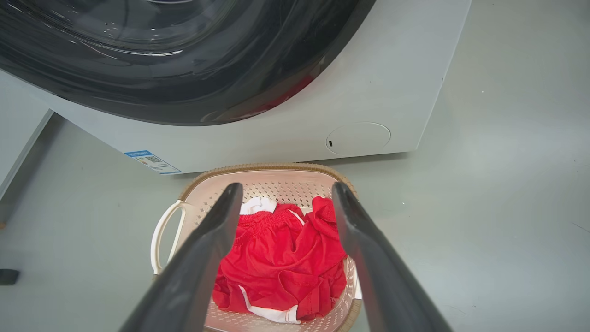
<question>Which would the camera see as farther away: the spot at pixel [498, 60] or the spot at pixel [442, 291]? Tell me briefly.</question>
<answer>Farther: the spot at pixel [498, 60]</answer>
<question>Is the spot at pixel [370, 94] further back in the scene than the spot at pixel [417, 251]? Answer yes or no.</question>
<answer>No</answer>
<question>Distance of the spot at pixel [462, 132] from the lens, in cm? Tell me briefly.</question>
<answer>Somewhere near 43.7 cm.</answer>
